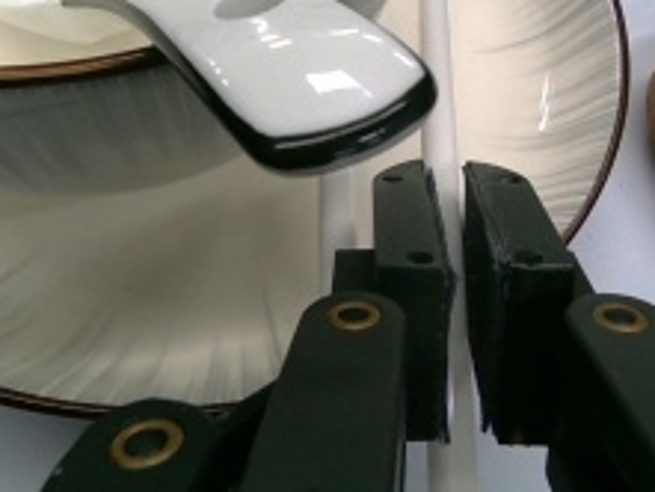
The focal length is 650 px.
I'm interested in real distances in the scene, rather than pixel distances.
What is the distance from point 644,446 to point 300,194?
4.01 inches

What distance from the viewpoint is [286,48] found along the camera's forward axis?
2.12 inches

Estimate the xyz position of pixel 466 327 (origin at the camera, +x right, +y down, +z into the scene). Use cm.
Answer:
(2.0, 1.2, 9.1)

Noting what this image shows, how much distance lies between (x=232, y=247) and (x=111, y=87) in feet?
0.231

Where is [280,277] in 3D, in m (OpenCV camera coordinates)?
(-0.010, 0.006, 0.136)

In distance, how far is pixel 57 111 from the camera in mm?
72

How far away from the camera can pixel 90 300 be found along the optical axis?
12.4 cm

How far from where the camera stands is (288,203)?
14.4 cm

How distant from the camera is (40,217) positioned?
0.133 metres

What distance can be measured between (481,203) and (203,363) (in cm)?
5.6

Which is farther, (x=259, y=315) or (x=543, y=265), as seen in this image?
(x=259, y=315)

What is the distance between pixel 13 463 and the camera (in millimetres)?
120

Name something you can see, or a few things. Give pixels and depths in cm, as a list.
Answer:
- white spoon [259, 60]: 5.3 cm
- thin white chopstick [434, 31]: 13.7 cm

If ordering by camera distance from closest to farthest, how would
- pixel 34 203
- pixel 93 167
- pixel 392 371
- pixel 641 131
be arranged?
1. pixel 392 371
2. pixel 93 167
3. pixel 34 203
4. pixel 641 131

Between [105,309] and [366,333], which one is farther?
[105,309]

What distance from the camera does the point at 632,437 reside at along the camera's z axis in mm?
55

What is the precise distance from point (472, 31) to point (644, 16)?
61mm

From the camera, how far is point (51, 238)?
131 mm
